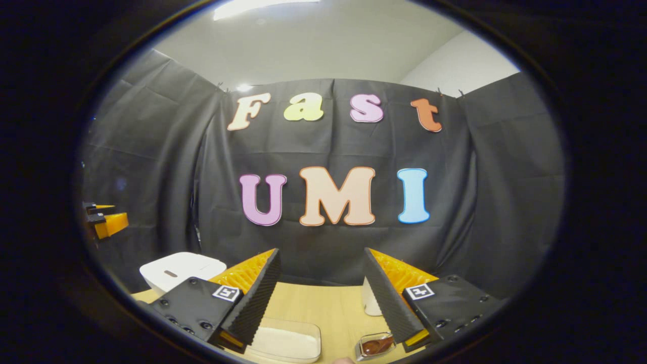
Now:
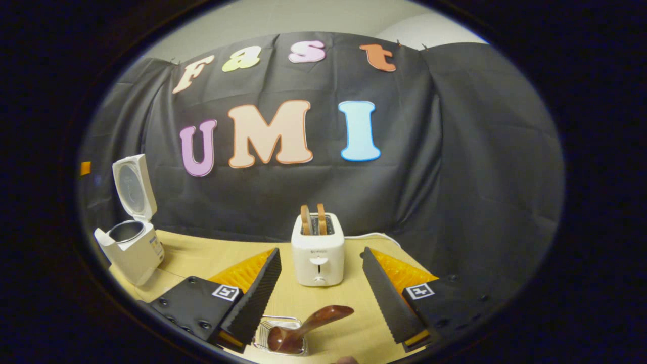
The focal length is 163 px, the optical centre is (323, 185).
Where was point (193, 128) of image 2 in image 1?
[257, 178]
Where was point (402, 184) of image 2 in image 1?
[443, 240]
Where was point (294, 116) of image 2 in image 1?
[362, 183]
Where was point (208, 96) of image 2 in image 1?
[273, 146]
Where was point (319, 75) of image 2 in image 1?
[380, 139]
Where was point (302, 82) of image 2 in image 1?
[366, 146]
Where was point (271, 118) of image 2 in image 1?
[341, 183]
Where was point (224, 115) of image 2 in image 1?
[294, 172]
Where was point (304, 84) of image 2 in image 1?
[368, 148]
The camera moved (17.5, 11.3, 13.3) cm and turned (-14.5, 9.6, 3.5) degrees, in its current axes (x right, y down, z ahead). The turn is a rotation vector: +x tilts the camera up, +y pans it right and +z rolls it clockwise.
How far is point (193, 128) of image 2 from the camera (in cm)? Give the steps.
Same point in image 1: (257, 178)
Lens distortion: too large to triangulate
Depth by eye ≈ 57.3 cm
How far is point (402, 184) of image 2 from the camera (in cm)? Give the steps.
Same point in image 1: (443, 240)
Lens distortion: too large to triangulate
Depth by eye ≈ 66.7 cm
